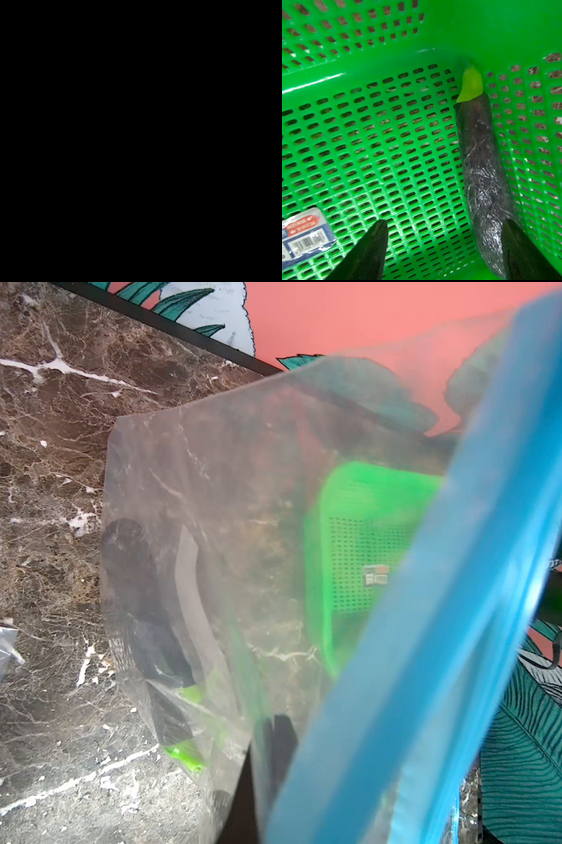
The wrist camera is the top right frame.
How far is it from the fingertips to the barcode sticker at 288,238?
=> Approximately 5.1in
